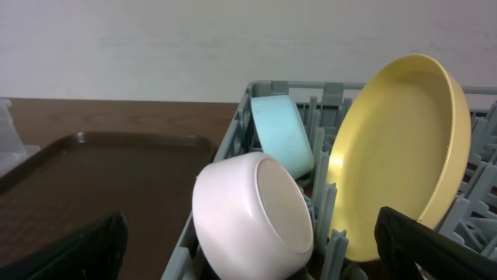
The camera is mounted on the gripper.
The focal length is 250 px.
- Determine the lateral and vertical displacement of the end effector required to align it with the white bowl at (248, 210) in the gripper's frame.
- 0.1 inches right, 1.7 inches down
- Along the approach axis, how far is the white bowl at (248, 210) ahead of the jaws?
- 2.4 inches
